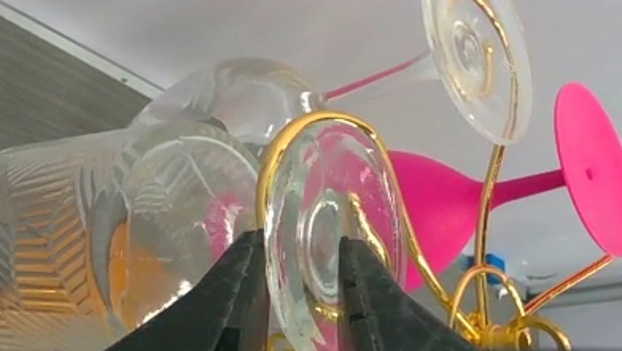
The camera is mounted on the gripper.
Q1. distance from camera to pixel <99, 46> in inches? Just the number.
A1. 21.0

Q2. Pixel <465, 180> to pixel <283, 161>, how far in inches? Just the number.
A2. 7.6

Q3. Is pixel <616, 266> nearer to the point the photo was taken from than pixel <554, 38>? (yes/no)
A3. No

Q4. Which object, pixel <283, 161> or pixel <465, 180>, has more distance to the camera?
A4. pixel <465, 180>

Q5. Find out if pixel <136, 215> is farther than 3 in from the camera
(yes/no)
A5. Yes

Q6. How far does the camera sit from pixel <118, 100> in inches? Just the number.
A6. 21.1

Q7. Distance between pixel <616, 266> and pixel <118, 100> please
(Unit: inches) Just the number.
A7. 28.6

